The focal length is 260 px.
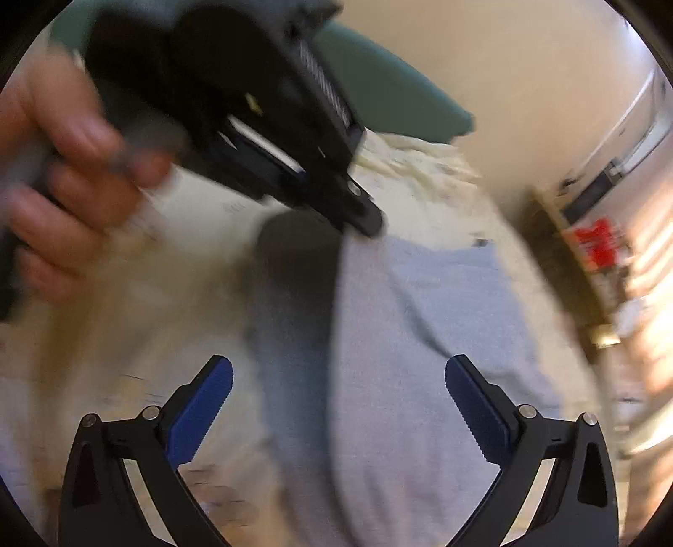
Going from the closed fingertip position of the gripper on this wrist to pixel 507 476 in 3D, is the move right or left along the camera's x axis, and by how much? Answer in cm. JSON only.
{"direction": "right", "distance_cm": 3.5}

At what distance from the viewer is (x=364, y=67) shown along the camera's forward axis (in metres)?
0.337

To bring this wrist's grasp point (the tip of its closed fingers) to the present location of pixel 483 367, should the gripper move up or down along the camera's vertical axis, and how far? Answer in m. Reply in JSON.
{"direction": "down", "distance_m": 0.043}

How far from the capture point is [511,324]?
0.262 metres

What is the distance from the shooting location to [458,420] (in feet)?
0.524

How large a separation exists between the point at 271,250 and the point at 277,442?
11.7 centimetres

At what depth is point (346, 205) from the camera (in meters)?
0.128

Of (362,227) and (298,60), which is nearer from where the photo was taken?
(298,60)

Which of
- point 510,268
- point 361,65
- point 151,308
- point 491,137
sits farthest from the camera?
point 491,137

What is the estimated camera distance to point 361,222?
13.5 cm

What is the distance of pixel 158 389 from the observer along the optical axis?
0.306 ft

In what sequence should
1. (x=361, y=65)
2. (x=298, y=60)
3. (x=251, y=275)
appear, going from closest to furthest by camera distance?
(x=298, y=60)
(x=251, y=275)
(x=361, y=65)

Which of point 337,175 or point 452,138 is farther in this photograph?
point 452,138

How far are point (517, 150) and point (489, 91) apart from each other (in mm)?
301

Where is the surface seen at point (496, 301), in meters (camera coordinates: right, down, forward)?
(0.191, 0.023, 0.270)

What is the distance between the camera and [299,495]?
0.097 metres

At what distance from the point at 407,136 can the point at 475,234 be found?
25.7 centimetres

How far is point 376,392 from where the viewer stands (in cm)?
14.7

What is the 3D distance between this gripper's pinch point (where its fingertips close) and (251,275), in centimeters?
7.2

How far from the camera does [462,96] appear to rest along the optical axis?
1.637ft

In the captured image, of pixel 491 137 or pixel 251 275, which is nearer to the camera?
pixel 251 275

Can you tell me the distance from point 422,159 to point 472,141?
0.399m

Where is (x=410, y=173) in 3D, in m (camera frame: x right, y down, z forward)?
(0.117, -0.172, 0.376)

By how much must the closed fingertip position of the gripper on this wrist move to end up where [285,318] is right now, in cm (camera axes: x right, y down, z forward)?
(-3.1, -1.5, 2.0)

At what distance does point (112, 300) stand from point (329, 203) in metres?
0.126

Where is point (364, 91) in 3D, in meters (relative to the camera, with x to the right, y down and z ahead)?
(0.051, -0.344, 0.377)

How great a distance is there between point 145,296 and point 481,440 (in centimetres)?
16.2
